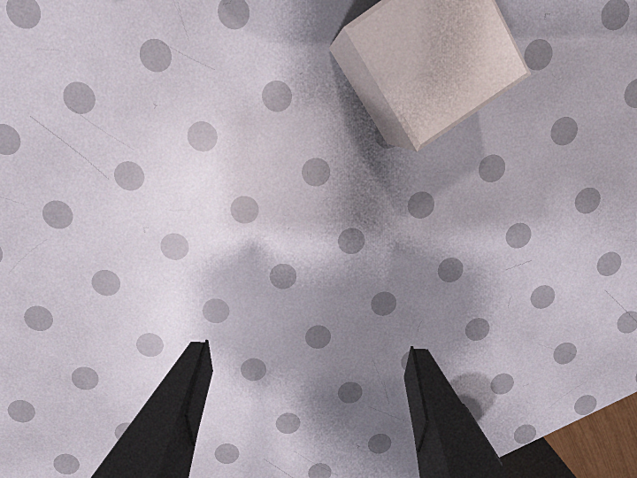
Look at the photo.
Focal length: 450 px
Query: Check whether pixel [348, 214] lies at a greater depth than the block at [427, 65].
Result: Yep.
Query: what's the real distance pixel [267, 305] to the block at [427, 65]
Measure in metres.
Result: 0.103 metres.
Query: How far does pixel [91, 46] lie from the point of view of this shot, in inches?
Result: 5.7 inches.
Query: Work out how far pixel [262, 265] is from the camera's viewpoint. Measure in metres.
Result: 0.170 metres.
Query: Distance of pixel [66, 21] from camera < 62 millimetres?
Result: Nope.
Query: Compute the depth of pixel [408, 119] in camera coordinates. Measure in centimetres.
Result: 12.1 centimetres.
